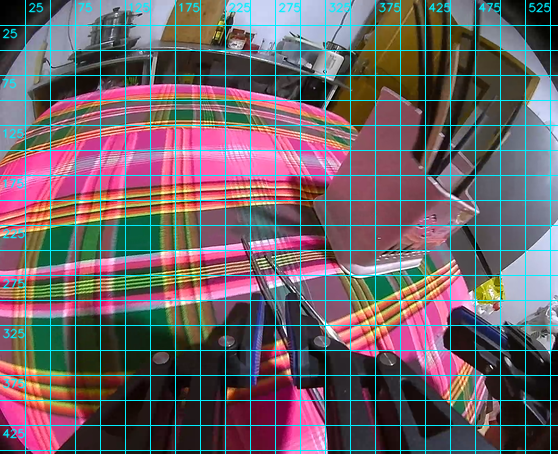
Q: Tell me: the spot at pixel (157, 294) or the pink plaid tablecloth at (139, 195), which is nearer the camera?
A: The spot at pixel (157, 294).
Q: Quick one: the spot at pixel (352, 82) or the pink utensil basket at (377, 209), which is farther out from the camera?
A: The spot at pixel (352, 82).
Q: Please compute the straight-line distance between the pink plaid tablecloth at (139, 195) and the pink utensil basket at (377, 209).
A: 193 mm.
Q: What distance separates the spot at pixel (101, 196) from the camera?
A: 135 mm.
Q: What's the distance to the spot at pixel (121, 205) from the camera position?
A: 140 mm.
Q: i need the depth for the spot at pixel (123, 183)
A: 149 mm.
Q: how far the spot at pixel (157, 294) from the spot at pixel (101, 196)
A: 105 mm.
